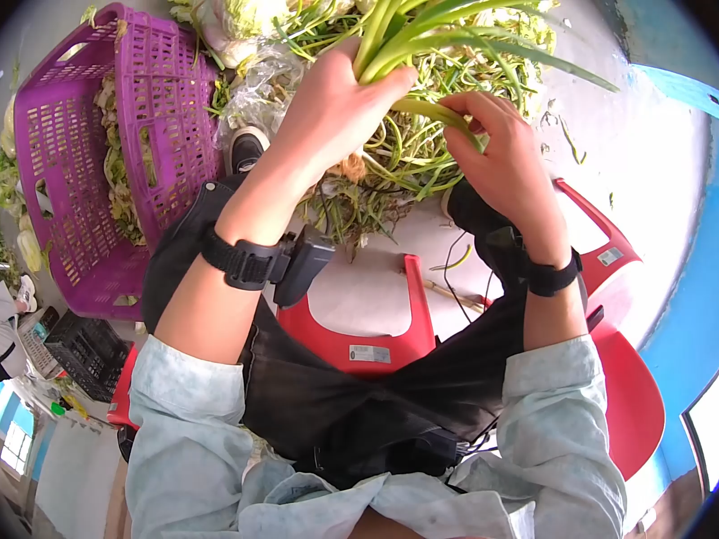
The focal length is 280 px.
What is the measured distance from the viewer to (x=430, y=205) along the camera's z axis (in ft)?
2.543

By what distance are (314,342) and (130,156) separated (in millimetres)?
450

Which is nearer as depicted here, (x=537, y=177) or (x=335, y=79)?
(x=335, y=79)

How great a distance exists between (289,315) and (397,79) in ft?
1.714

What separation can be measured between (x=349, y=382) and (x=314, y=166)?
327 millimetres

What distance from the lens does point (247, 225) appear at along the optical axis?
171 mm

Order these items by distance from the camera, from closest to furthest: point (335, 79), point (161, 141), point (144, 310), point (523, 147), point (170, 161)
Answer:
1. point (335, 79)
2. point (523, 147)
3. point (144, 310)
4. point (161, 141)
5. point (170, 161)

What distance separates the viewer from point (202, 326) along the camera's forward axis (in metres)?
0.179

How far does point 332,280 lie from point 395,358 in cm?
44.5

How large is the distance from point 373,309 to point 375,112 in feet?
2.735

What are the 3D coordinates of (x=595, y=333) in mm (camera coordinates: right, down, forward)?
(605, 159, 498)

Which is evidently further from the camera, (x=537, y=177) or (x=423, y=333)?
(x=423, y=333)

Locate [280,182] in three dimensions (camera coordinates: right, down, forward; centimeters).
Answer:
(-5.0, -5.6, 16.7)

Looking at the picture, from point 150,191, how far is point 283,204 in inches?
13.57

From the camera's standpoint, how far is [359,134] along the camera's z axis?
17.4 centimetres

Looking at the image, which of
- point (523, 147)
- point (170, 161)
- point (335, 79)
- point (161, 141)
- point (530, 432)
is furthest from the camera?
point (170, 161)

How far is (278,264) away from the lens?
0.214 metres

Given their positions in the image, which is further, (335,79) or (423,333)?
(423,333)

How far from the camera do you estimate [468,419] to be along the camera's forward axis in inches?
13.74

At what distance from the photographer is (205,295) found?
174 millimetres

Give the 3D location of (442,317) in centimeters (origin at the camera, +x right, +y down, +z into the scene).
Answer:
(28.3, 15.9, 89.7)

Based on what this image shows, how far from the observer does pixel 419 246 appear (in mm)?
846

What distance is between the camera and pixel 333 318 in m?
0.962
